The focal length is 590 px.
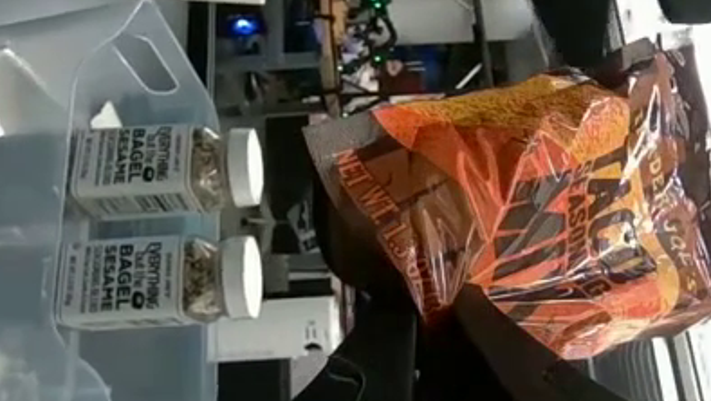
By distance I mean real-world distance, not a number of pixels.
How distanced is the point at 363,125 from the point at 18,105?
0.832ft

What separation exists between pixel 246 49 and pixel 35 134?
318.2cm

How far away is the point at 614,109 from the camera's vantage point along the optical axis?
13.0cm

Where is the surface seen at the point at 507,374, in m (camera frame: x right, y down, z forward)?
(0.019, 0.021, 0.070)

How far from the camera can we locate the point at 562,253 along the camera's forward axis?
0.12m

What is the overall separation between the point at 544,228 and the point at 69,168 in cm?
28.5

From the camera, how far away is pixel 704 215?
0.462ft

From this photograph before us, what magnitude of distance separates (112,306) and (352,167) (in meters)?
0.23

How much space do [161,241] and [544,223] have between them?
0.23 metres

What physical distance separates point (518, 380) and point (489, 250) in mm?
45

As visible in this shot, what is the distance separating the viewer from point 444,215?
0.10 meters

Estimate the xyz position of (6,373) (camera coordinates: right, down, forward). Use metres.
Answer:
(-0.162, 0.080, 0.274)

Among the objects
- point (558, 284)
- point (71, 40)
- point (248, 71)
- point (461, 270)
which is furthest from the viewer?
point (248, 71)

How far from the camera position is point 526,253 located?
11.7cm

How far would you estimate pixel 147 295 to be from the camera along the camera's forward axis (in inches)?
11.73

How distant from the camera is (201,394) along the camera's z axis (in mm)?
326

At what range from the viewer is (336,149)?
0.11 meters

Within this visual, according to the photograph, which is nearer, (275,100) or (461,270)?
(461,270)

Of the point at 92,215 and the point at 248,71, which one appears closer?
the point at 92,215

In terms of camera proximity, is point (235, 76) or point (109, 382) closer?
point (109, 382)

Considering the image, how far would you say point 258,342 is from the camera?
1.49 m

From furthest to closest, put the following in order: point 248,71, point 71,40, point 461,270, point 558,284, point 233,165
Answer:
point 248,71
point 233,165
point 71,40
point 558,284
point 461,270

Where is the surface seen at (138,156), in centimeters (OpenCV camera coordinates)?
(-11.9, -2.4, 32.6)
